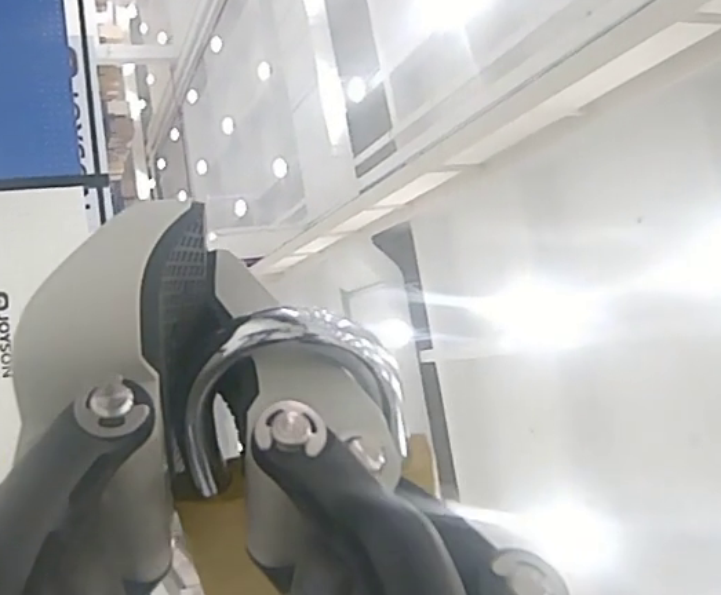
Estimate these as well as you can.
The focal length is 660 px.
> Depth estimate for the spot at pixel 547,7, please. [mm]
It's 5633 mm away.
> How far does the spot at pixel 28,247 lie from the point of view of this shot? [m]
About 2.901 m.
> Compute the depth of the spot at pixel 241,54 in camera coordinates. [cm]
That's 692.4 cm.
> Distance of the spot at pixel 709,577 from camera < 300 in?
Yep.
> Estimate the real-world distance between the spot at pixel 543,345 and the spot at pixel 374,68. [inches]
My estimate is 113.3 in.
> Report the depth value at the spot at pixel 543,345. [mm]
Looks like 5625 mm.
